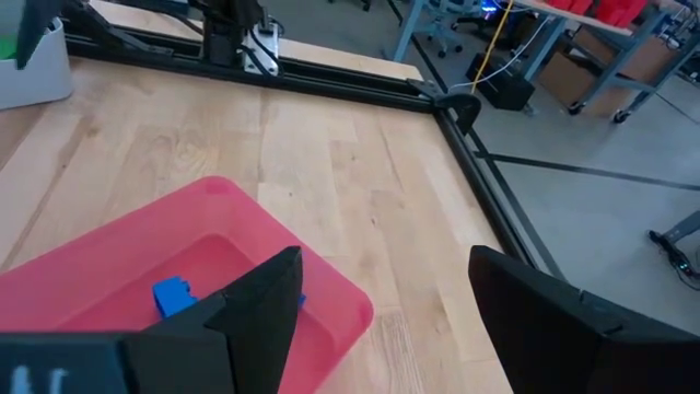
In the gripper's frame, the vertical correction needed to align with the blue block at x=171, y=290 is 9.9 cm down.
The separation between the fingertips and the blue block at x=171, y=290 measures 21.5 cm.
